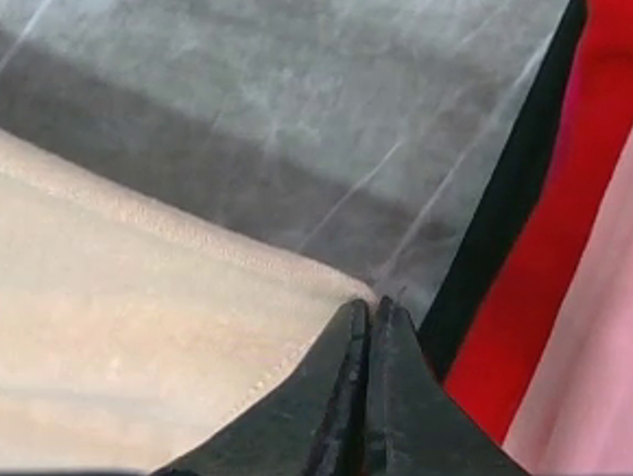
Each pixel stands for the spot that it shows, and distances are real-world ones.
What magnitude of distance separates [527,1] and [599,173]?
0.201 feet

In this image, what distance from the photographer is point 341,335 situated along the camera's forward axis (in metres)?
0.127

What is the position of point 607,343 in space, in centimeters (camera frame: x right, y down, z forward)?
(5.7, 2.1, 16.4)

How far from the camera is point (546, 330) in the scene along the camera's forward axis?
0.691 ft

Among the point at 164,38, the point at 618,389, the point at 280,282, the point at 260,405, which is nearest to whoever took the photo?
the point at 260,405

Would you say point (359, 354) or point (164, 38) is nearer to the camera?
point (359, 354)

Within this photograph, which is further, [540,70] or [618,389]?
[540,70]

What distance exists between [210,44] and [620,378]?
0.450 feet

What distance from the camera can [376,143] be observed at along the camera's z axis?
24.5cm

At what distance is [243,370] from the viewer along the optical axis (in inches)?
8.68

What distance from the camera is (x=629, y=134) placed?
201 mm

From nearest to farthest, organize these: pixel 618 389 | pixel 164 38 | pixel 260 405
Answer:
pixel 260 405, pixel 618 389, pixel 164 38

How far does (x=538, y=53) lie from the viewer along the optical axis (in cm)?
24.2

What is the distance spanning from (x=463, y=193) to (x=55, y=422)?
5.13 inches

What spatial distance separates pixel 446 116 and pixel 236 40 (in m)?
0.062

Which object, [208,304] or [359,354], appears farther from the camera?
[208,304]

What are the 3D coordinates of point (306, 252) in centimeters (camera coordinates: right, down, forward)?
(-0.2, 0.4, 25.2)

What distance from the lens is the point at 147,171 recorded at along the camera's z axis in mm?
241

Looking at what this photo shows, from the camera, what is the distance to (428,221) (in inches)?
9.94

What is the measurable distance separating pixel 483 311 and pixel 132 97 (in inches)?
4.34

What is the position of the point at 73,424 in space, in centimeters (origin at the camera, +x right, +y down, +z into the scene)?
(-6.5, 5.0, 24.0)

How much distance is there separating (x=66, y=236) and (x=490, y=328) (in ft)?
0.358

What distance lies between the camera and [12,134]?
23.6 cm
